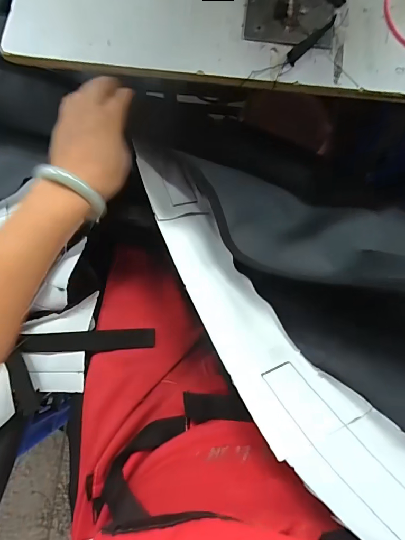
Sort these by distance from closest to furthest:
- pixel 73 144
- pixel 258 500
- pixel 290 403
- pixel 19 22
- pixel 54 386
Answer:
pixel 258 500, pixel 290 403, pixel 73 144, pixel 19 22, pixel 54 386

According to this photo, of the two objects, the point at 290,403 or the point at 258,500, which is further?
the point at 290,403

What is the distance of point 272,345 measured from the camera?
0.330 m

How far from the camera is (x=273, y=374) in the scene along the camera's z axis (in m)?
0.312

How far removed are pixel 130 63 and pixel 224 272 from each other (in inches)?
9.58

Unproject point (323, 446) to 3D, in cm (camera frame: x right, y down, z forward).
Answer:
(9.1, 13.3, 26.3)

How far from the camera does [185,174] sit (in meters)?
0.439

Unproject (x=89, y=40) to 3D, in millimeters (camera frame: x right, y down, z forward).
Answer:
(-119, -242, 370)

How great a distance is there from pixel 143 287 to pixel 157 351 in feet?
0.327

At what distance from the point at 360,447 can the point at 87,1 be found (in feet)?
1.656

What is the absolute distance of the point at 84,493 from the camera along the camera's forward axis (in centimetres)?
35.6

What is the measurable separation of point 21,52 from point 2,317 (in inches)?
10.81

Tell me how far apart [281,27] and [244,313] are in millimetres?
307

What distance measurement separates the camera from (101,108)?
0.340 metres

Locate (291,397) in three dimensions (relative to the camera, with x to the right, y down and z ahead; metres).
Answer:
(0.075, 0.107, 0.296)

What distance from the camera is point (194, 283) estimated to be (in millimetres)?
359

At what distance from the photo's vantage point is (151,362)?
1.368 feet

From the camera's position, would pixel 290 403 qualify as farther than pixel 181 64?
No

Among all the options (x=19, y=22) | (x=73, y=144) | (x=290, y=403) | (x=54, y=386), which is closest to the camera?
(x=290, y=403)

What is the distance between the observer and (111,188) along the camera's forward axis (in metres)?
0.351

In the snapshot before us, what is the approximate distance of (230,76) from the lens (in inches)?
14.20

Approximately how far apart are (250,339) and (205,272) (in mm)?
87

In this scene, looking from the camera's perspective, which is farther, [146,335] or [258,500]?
[146,335]
